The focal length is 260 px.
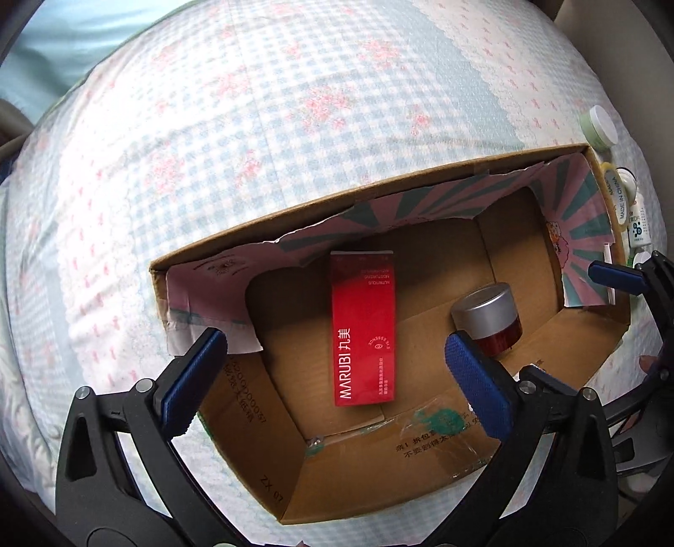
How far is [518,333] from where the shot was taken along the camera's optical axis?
0.511 ft

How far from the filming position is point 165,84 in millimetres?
216

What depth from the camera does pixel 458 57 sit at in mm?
222

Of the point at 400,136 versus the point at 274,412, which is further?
the point at 400,136

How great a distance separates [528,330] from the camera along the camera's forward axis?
0.650ft

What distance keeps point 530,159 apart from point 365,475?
0.226 m

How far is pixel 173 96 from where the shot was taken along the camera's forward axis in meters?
0.214

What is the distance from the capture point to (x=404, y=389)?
7.60 inches

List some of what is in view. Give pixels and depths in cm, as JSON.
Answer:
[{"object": "red carton", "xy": [365, 328], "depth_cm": 15.7}, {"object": "open cardboard box", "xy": [261, 459], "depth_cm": 11.7}, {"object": "silver-lidded jar", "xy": [489, 316], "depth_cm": 15.8}, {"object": "bed", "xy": [253, 139], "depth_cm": 20.9}]

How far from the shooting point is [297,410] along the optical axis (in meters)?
0.187

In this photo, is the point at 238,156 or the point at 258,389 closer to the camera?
the point at 258,389

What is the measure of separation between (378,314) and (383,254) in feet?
0.126

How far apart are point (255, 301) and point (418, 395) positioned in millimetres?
158

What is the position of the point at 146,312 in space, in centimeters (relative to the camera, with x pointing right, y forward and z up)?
(-18.3, 19.5, -5.3)

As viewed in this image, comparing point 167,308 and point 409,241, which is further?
point 409,241

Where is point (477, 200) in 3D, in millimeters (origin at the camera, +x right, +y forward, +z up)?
(99, 163, 40)

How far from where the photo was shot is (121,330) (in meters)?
0.192

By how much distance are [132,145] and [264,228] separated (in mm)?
256
